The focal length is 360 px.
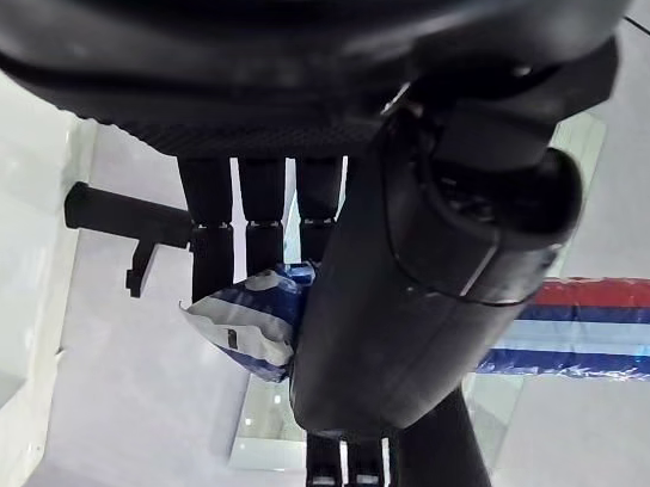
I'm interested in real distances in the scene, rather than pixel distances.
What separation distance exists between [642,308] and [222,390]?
0.605 metres

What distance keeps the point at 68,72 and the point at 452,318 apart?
6.3 centimetres

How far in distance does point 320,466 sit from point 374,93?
16.3 centimetres

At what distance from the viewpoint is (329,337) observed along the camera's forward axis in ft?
0.221

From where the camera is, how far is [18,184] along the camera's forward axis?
405mm

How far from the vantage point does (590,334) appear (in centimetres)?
10.3

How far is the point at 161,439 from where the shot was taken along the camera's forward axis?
57.7 cm

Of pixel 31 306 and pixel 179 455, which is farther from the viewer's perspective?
pixel 179 455

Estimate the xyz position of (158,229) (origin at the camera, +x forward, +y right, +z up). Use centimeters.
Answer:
(47.3, -21.5, 1.7)

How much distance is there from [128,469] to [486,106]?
73.0 centimetres

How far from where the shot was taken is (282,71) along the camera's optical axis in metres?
0.047

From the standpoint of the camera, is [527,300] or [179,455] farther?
[179,455]

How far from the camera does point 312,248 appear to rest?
140 millimetres

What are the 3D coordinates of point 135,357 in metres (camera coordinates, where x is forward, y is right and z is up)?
(0.554, -0.294, -0.177)

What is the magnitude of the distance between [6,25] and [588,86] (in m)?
0.072

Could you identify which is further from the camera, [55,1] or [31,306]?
[31,306]

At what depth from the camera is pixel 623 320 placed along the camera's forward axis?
0.336 ft

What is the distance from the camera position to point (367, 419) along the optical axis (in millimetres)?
75

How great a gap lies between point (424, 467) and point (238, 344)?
0.203 feet

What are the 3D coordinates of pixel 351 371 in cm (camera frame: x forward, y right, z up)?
(6.8, 0.5, -2.4)

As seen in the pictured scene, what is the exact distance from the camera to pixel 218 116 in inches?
2.26

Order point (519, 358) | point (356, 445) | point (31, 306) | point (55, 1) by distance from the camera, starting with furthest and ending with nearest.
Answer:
1. point (31, 306)
2. point (356, 445)
3. point (519, 358)
4. point (55, 1)

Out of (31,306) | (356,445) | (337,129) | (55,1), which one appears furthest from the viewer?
(31,306)
